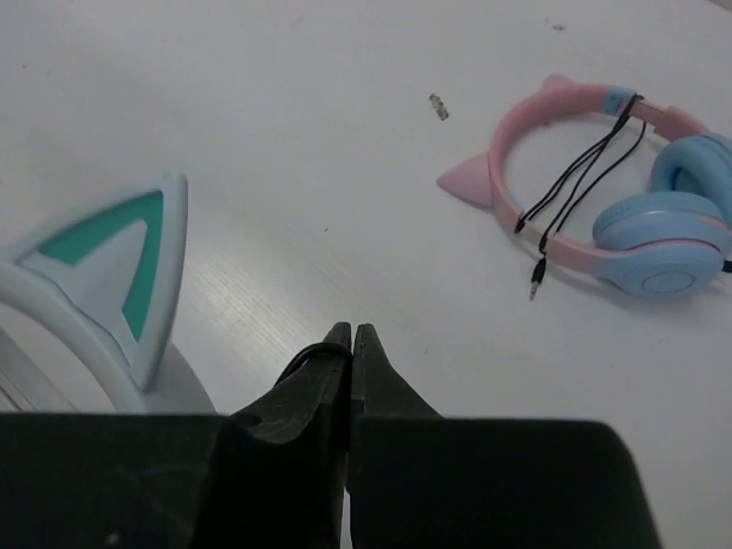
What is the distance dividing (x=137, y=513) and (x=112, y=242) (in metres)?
0.101

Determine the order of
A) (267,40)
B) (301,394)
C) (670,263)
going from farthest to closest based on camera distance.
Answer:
(267,40), (670,263), (301,394)

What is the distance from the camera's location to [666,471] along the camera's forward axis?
1.041 ft

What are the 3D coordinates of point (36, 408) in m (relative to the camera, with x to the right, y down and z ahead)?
(-0.231, 0.094, 0.330)

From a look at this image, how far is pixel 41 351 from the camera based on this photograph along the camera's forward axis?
0.345 meters

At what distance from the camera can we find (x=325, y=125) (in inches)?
16.70

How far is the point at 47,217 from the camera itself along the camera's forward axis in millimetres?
386

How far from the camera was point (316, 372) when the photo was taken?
100 millimetres

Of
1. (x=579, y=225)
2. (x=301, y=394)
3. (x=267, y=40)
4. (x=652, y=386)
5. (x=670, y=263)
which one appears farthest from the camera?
(x=267, y=40)

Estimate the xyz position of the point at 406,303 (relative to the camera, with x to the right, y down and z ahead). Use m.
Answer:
(0.031, 0.022, 0.361)

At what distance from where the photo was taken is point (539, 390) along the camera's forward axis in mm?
337

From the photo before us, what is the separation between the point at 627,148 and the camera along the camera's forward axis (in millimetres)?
416

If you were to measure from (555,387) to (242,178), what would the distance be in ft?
0.984

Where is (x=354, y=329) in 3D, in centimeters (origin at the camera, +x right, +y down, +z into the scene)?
(-0.9, 4.1, 35.3)

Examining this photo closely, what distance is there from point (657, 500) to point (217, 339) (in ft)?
1.066

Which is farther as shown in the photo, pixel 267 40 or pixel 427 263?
pixel 267 40

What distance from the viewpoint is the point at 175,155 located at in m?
0.410

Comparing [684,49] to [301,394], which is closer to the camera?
[301,394]

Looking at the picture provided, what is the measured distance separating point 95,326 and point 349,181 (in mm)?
306

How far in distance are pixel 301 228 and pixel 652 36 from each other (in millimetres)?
414

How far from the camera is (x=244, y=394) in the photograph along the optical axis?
33.4cm

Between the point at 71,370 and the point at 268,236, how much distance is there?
173 millimetres
